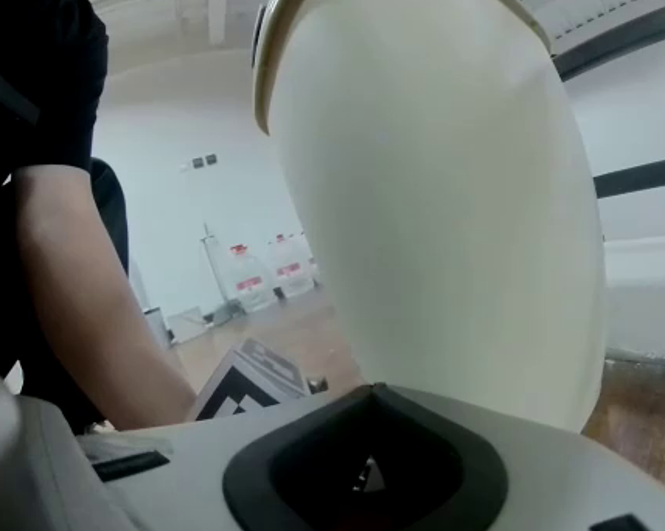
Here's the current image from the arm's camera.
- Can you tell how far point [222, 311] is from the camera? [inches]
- 80.9 in
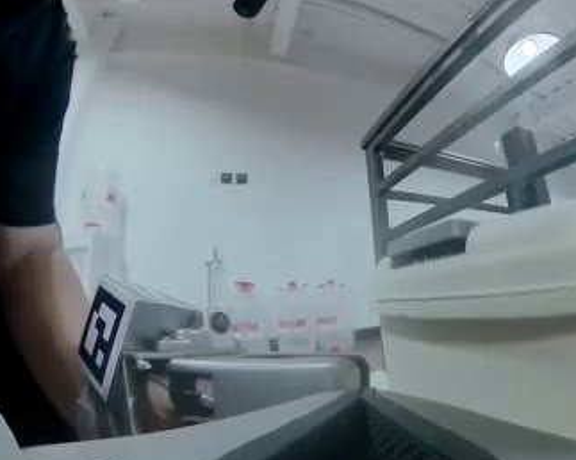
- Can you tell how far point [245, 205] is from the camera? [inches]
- 97.9 in
